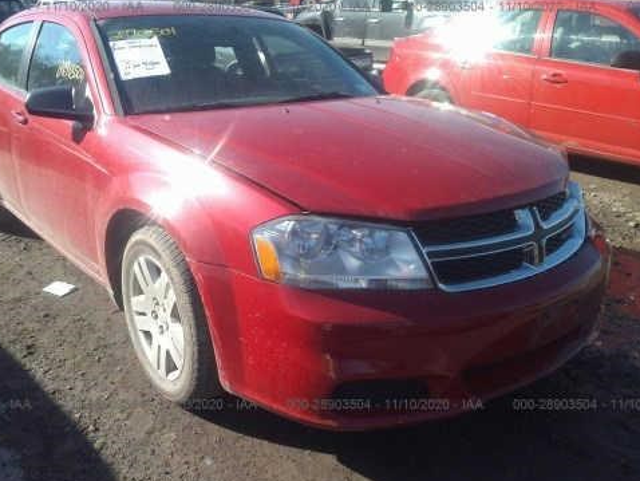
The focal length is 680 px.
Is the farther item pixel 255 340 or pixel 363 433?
pixel 363 433

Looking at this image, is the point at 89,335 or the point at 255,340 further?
the point at 89,335

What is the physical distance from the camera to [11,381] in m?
3.01

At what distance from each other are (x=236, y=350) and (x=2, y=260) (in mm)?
2733

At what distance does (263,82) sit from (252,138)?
0.89 meters

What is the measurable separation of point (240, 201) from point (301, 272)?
1.12 ft

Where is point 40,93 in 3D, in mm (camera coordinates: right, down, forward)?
(-1263, -667, 3011)

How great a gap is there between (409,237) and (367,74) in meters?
2.04

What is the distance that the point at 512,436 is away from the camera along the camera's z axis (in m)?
2.68

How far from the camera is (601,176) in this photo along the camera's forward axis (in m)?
6.36

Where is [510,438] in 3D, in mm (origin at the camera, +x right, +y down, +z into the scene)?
(730, 761, 2662)

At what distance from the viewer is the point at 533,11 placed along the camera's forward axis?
6.44 metres

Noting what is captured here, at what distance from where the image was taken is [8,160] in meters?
3.98

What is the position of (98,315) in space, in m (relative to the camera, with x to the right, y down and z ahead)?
(-1.21, 0.41, 3.66)

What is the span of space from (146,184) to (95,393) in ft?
3.22

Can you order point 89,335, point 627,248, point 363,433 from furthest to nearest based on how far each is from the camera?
point 627,248 > point 89,335 > point 363,433

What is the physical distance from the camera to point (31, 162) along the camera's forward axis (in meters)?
3.65

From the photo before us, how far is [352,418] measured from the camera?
2.24 metres

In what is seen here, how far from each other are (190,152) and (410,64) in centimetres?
513

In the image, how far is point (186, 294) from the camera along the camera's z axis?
2474 millimetres

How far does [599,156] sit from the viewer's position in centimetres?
592

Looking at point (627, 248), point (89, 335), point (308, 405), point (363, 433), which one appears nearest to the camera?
point (308, 405)

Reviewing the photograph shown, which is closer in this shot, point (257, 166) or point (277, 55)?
point (257, 166)
